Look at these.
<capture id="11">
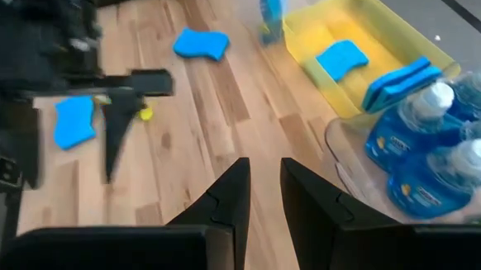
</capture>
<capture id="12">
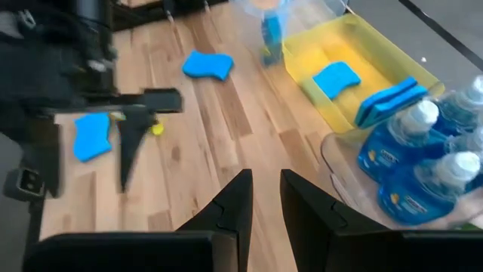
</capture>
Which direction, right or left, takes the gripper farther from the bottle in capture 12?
Left.

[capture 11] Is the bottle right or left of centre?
Right.

